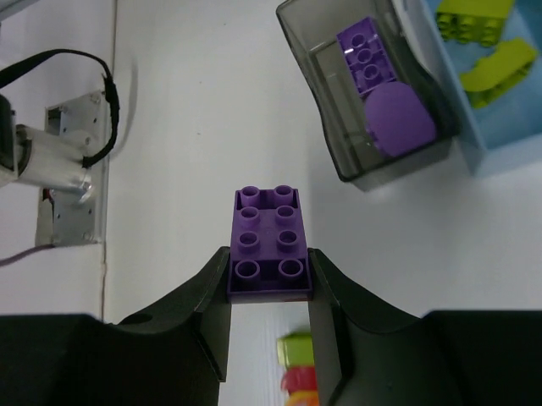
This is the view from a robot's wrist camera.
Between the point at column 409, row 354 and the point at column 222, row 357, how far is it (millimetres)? About 75 millimetres
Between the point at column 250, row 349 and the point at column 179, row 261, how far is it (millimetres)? About 116 millimetres
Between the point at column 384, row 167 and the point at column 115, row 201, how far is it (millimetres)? About 325 millimetres
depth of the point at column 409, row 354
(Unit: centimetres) About 4.6 centimetres
